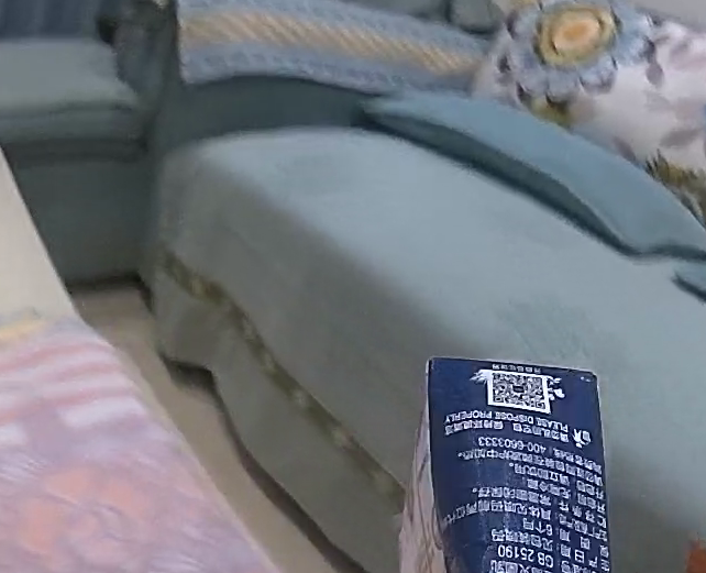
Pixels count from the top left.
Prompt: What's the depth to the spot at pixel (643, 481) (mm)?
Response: 475

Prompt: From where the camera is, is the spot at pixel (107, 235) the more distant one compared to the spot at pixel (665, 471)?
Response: yes

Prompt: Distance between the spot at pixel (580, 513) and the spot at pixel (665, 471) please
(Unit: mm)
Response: 428

